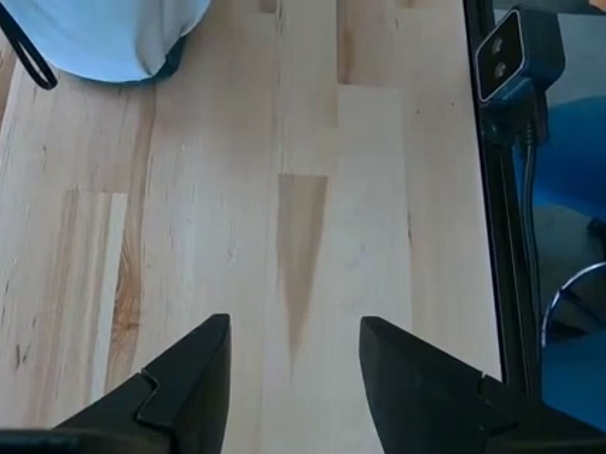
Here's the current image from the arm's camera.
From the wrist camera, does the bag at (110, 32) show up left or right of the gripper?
left
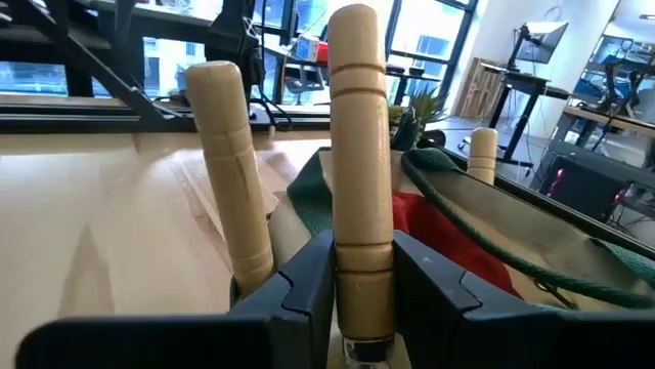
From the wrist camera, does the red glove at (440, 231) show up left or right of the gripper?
right
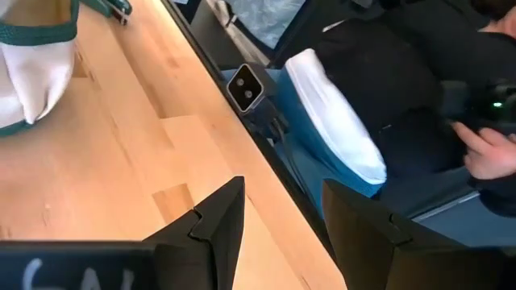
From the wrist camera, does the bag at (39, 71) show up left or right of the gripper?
left
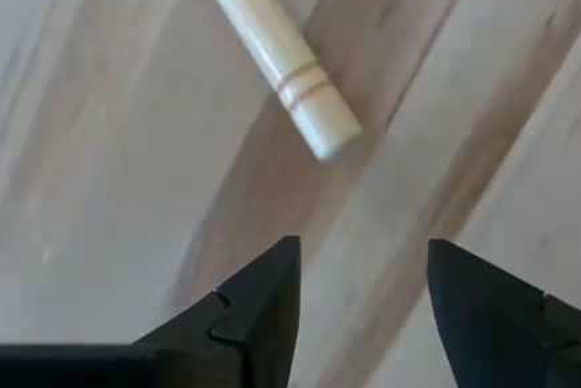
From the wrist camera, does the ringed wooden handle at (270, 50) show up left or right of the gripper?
left
